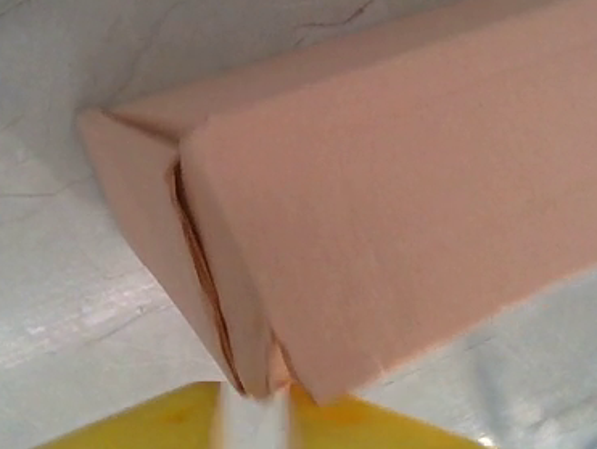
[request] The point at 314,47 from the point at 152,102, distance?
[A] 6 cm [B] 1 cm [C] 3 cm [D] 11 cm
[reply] [A] 6 cm
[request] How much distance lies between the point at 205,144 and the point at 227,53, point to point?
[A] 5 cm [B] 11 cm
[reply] [B] 11 cm
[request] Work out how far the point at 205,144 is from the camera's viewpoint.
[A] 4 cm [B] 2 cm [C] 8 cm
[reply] [C] 8 cm
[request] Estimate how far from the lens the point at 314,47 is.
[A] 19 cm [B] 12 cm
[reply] [A] 19 cm
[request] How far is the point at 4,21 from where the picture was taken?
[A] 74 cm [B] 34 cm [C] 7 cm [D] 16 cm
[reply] [D] 16 cm
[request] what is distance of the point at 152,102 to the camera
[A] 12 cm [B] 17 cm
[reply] [B] 17 cm
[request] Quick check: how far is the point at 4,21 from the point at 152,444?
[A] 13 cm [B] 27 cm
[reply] [A] 13 cm
